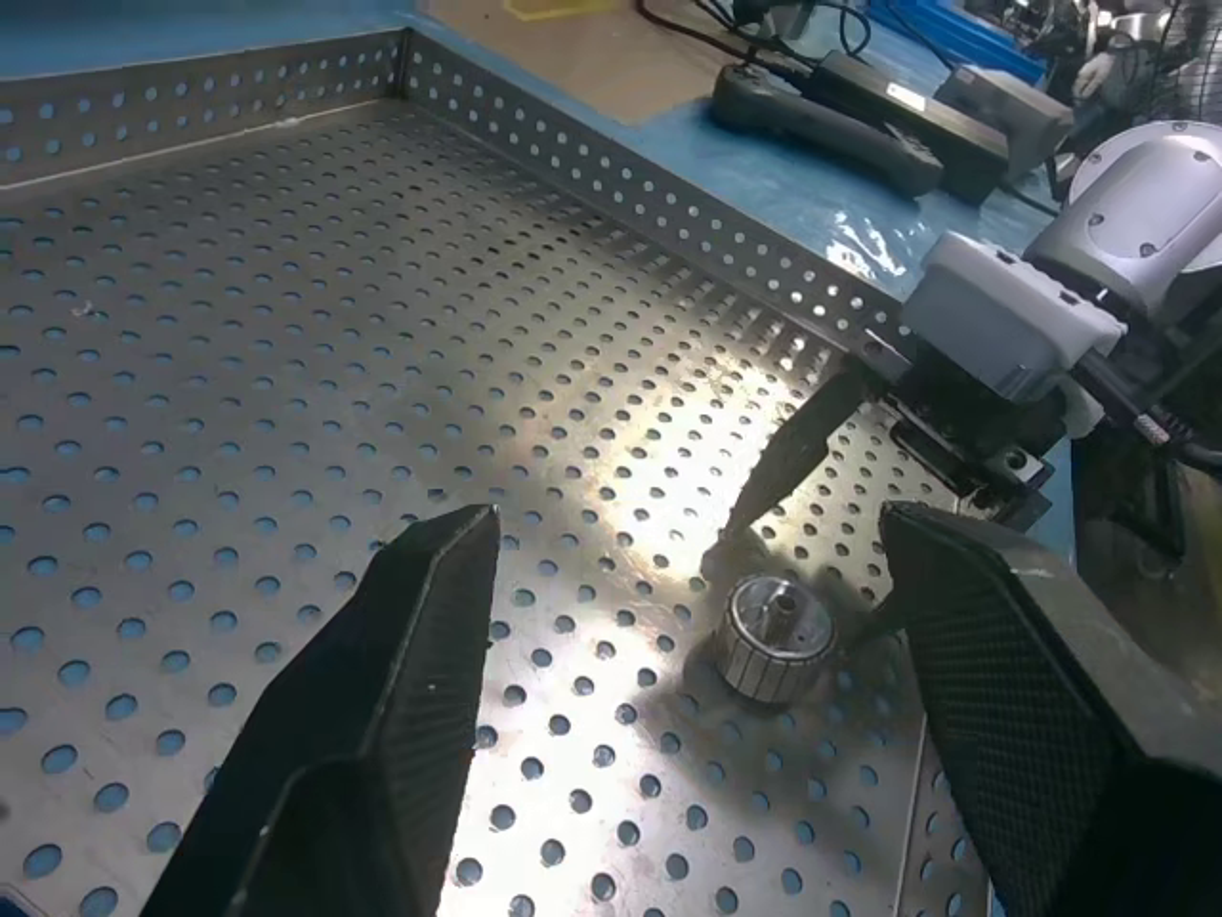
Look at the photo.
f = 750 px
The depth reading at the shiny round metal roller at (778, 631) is 23 cm.
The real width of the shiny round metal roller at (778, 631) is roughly 3 cm.
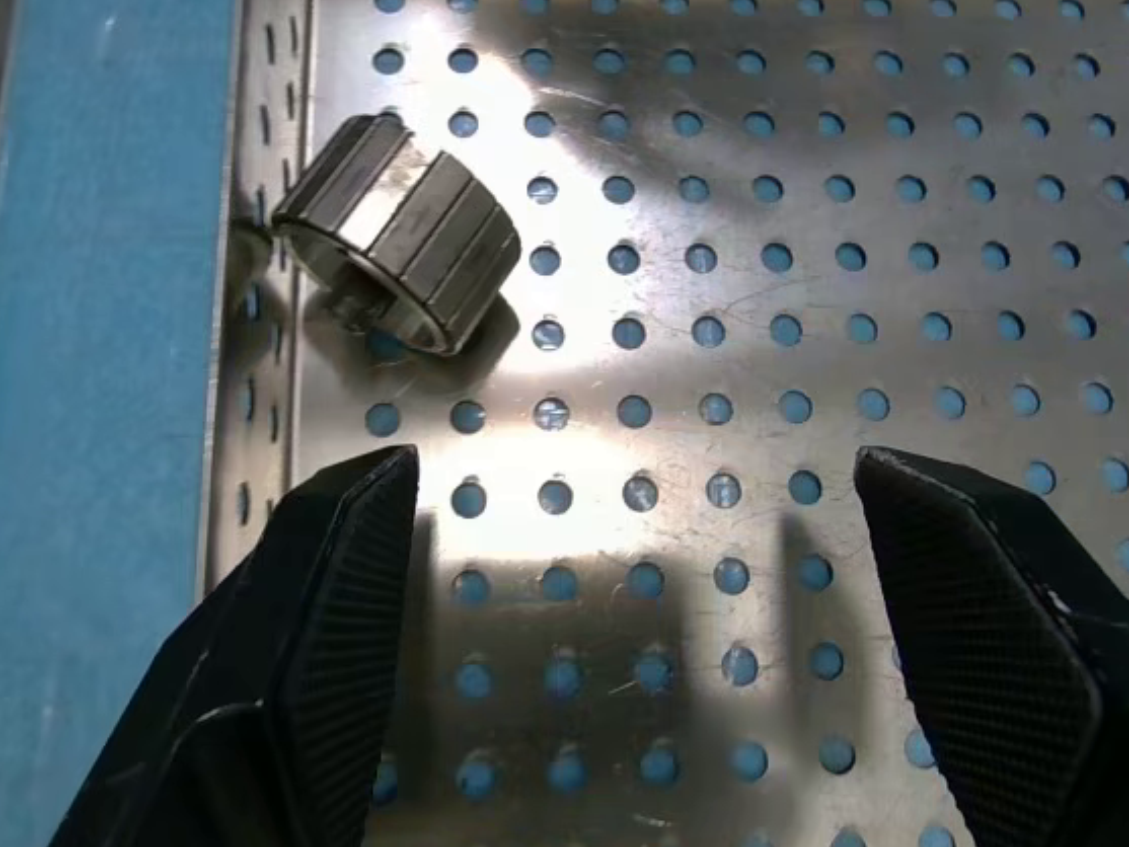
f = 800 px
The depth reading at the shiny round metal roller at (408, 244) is 11 cm.
